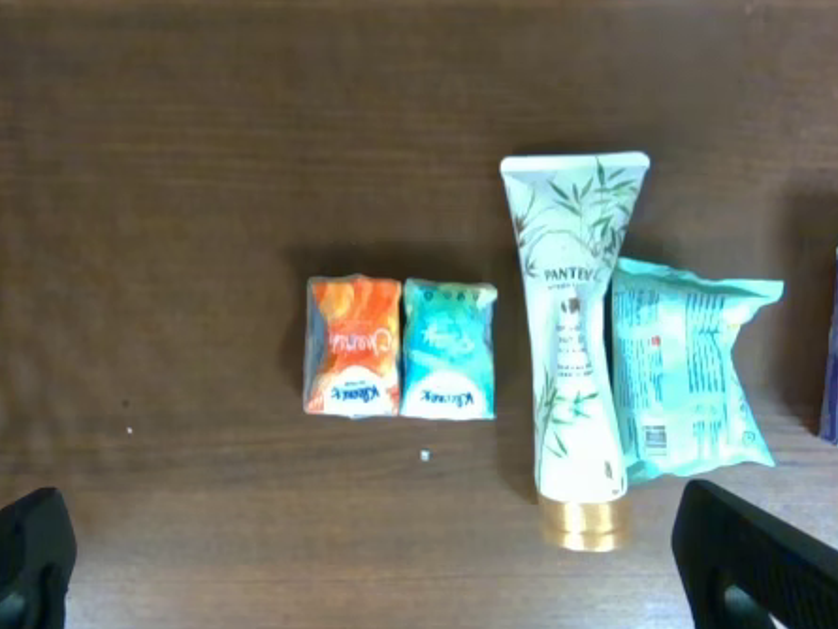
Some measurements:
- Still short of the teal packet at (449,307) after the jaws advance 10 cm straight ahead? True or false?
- True
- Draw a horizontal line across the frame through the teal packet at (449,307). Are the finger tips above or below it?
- Below
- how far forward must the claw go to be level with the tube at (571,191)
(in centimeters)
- 24 cm
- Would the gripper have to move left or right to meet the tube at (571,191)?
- Right
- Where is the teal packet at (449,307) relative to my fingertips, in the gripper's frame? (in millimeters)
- 37 mm right, then 73 mm down, then 220 mm forward
